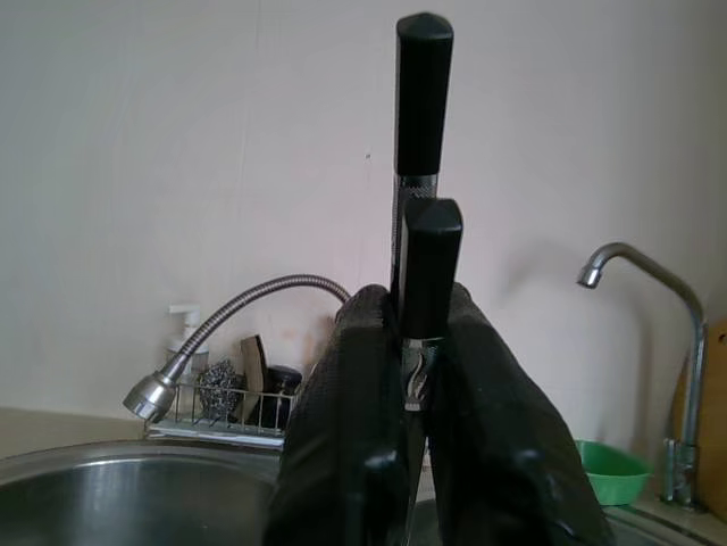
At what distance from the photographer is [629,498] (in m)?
0.55

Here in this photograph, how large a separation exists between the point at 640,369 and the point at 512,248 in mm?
253

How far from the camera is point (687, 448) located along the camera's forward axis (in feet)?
1.85

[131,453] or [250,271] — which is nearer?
[131,453]

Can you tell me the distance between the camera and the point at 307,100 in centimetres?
67.8

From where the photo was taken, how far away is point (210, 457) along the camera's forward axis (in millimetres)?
574

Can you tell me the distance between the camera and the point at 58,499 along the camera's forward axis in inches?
20.17

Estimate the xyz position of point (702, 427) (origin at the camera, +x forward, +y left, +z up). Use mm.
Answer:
(584, -435, -206)

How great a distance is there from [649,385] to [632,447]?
0.305ft

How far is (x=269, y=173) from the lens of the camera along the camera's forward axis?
2.219 ft

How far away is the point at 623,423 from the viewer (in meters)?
0.66

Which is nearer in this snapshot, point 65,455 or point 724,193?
point 65,455

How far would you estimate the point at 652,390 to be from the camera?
25.96 inches

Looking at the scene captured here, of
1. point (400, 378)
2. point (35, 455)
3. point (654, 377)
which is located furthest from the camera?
point (654, 377)

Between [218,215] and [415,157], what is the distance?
64.1cm

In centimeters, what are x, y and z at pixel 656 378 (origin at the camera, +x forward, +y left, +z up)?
(66.1, -42.5, -16.2)

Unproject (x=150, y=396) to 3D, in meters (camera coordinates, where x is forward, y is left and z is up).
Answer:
(0.429, 0.199, -0.122)

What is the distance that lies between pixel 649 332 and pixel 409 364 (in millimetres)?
726

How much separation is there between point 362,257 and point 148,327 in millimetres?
331

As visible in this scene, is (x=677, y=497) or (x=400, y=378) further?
(x=677, y=497)

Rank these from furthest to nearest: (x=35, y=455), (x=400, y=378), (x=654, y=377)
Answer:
(x=654, y=377) → (x=35, y=455) → (x=400, y=378)

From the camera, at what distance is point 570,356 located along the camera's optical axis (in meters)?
0.66

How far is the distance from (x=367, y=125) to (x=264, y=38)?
0.20 meters
